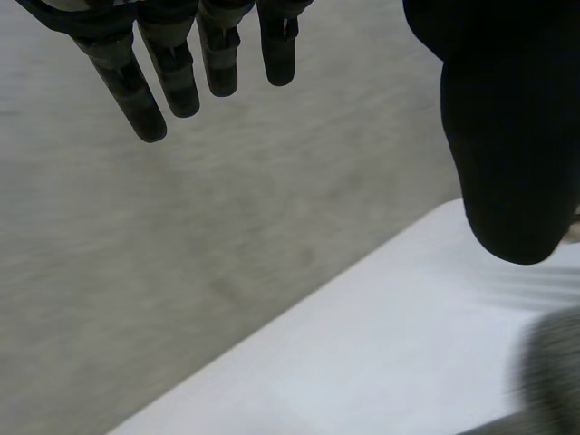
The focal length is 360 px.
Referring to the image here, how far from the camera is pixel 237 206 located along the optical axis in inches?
26.14

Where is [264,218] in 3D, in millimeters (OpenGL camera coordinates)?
(-51, 3, -686)

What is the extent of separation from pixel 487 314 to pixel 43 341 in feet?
1.950

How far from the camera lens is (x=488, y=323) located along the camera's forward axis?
0.383 metres

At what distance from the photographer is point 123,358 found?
557mm

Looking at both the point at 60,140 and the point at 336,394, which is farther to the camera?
the point at 60,140

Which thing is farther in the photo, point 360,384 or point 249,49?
point 249,49

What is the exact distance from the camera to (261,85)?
705 mm

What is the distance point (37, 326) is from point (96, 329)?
7.6 centimetres

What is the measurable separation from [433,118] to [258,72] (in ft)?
1.625

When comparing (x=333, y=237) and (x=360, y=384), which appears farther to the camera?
(x=333, y=237)

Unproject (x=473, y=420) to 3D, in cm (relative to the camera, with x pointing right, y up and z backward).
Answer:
(14.6, -16.0, -28.1)

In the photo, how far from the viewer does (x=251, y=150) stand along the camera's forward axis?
68.5cm

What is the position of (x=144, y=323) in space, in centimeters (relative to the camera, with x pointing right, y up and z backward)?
(-23.8, -16.8, -57.5)

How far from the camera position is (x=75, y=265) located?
1.760 feet

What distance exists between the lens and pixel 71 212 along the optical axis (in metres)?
0.539

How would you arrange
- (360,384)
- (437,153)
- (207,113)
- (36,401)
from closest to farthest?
(360,384) < (36,401) < (207,113) < (437,153)

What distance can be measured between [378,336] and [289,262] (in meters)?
0.283

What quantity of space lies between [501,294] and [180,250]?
48.1 cm

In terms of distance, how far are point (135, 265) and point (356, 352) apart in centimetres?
37.2

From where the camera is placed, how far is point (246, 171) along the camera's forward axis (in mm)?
678

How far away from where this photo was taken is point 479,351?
1.148ft

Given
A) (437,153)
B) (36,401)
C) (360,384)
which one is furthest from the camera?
(437,153)
